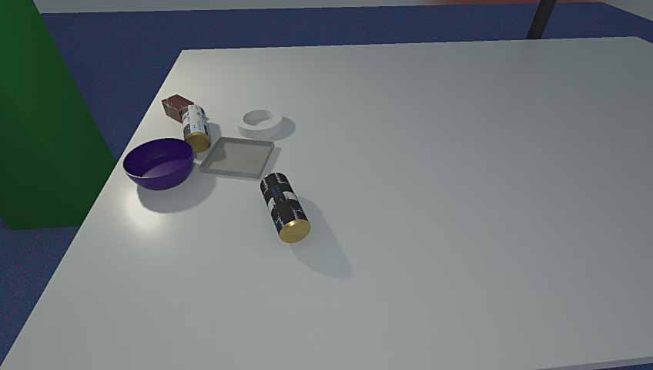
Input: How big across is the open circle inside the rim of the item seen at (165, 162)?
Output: 5.0 inches
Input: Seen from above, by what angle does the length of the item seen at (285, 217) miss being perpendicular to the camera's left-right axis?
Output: 23 deg
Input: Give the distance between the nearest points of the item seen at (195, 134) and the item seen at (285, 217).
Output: 7.8 inches
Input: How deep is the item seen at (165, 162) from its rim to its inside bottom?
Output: 1.5 inches
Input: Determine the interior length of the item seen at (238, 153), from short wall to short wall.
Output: 4.9 inches
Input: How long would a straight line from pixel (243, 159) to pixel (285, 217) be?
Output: 9.7 inches
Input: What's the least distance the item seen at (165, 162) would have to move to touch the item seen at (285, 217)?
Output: 6.1 inches
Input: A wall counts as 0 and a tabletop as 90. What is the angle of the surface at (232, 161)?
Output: 90 deg
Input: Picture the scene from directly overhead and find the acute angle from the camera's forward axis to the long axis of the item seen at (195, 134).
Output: 20 deg
